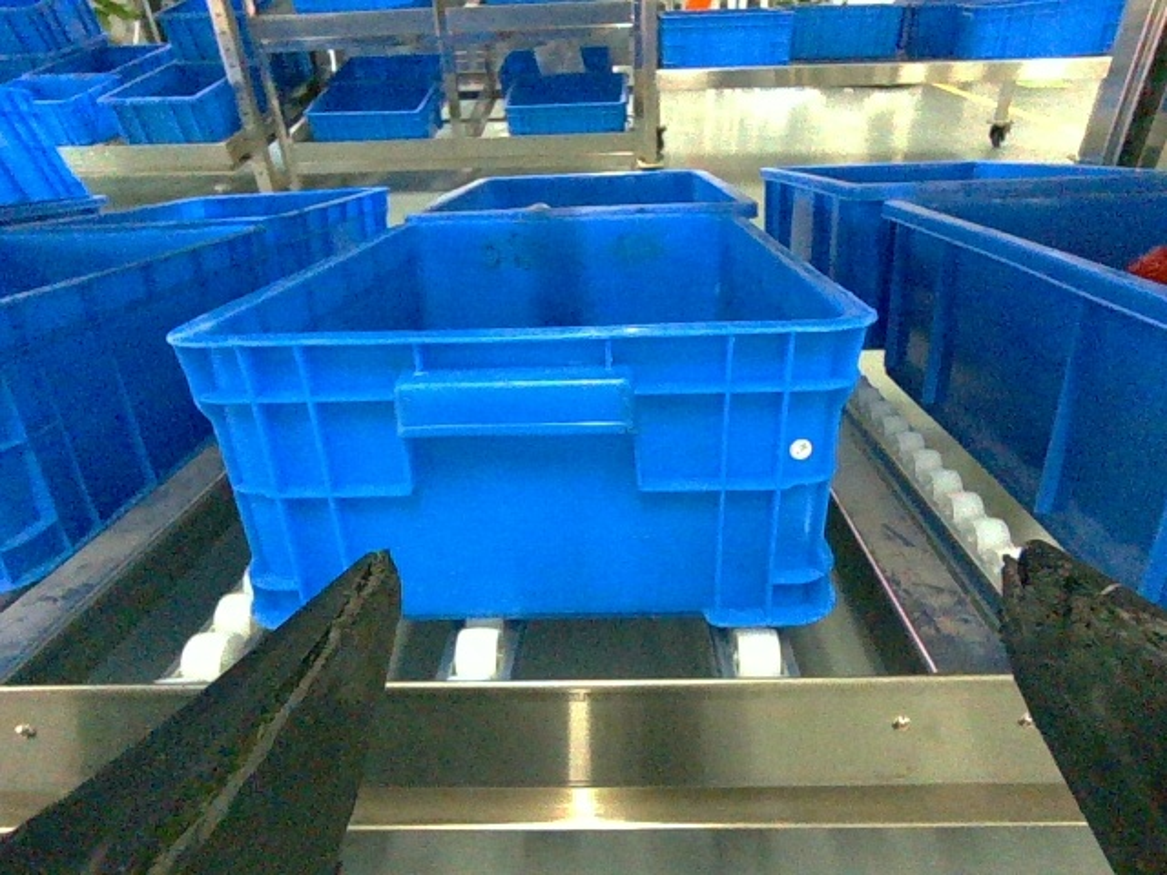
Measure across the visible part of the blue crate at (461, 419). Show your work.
Physical size ≈ 29.0 cm
Opposite edges: (212, 419), (837, 419)
Size in the image = 837 - 212 = 625 px
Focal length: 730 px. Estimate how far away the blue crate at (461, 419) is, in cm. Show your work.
Distance from the camera = focal length * physical size / size in the image = 730 * 29.0 / 625 = 33.9 cm
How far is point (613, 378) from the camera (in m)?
0.309
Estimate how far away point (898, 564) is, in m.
0.393
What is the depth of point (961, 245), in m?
0.544
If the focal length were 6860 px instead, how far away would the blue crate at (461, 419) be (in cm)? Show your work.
Distance from the camera = focal length * physical size / size in the image = 6860 * 29.0 / 625 = 318.3 cm
